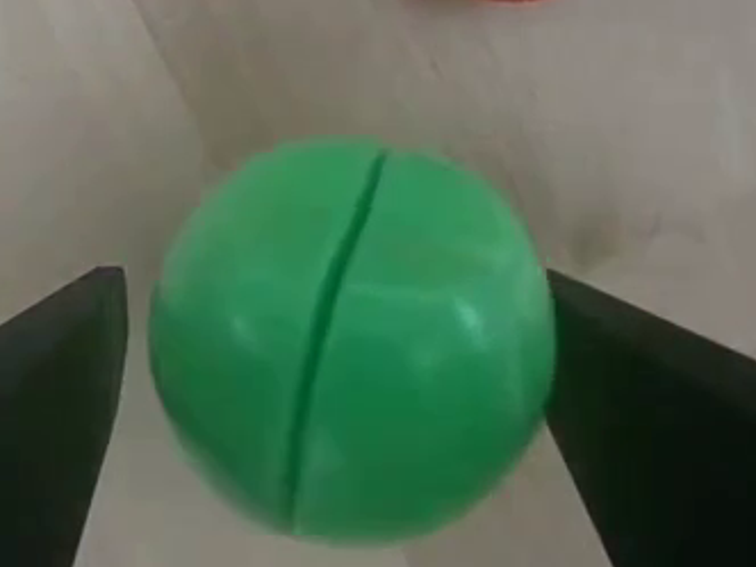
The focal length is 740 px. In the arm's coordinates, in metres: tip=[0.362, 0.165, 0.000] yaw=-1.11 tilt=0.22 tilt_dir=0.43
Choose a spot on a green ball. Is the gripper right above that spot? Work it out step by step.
Green ball: pixel (347, 335)
Where the gripper would land: (342, 300)
Offset right in the picture ≈ -0.003 m
Offset up in the picture ≈ 0.006 m, after correcting for the viewing angle (in raw pixels, the point is below the landing spot)
Picture right, in the arm's axes = (cos(yaw), sin(yaw)) = (cos(-1.11), sin(-1.11)) = (0.445, -0.896)
Picture up, in the arm's axes = (-sin(yaw), cos(yaw)) = (0.896, 0.445)
Move = offset right × picture right + offset up × picture up = -0.003 × (0.445, -0.896) + 0.006 × (0.896, 0.445) = (0.004, 0.005) m
Target = tip + move = (0.362, 0.165) + (0.004, 0.005) = (0.366, 0.170) m
Length of the move = √(0.004² + 0.005²) = 0.006 m
Lined up (within 0.02 m)? 0.006 < 0.02, so yes
